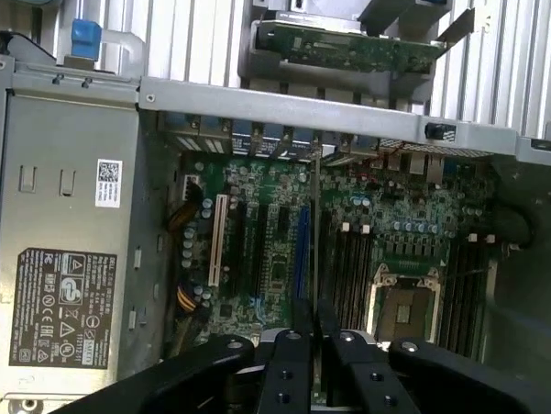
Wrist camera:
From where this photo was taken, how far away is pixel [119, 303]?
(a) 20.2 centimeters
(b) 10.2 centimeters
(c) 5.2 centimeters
a
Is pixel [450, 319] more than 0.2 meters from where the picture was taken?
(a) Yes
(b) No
a
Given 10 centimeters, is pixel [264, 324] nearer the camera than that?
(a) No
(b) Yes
a
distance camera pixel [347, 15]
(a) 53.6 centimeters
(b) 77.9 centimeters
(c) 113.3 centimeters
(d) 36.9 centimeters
d
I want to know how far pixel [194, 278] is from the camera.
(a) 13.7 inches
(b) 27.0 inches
a
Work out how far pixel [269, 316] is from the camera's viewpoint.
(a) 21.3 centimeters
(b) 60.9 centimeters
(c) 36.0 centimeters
c
